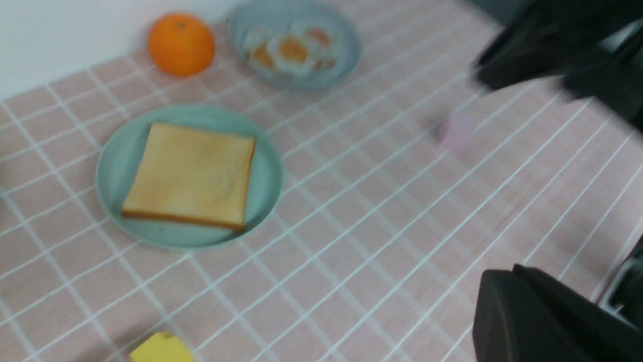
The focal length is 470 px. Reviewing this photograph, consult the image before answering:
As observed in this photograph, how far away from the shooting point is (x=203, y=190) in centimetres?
49.1

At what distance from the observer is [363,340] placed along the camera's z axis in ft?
1.523

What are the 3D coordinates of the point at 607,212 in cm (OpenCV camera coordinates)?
(39.6, 4.4, 65.4)

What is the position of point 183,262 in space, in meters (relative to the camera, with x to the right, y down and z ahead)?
(-0.138, 0.081, 0.475)

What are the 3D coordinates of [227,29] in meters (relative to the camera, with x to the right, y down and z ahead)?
(-0.140, -0.227, 0.713)

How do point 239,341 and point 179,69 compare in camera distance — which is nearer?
point 239,341

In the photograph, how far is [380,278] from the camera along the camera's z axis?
0.511 m

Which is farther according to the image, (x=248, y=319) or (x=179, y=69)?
(x=179, y=69)

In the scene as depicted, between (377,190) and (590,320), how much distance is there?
499mm

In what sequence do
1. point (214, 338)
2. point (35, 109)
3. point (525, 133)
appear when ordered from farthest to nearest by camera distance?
point (525, 133) > point (35, 109) > point (214, 338)

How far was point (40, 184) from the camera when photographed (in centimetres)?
49.4

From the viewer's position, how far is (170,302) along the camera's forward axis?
448 millimetres

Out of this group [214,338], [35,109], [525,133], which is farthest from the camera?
[525,133]

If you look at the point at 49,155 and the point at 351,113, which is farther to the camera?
the point at 351,113

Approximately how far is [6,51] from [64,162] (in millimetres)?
131

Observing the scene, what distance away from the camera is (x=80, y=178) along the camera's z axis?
508 mm

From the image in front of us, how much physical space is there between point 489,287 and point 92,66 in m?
0.610

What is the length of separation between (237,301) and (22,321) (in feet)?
0.600

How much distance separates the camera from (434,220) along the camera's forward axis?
0.578 m

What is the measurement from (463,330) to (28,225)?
1.474ft

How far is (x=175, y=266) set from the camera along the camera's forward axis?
1.543 ft

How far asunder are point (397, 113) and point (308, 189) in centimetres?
20.5

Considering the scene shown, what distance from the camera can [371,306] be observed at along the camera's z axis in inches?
19.29
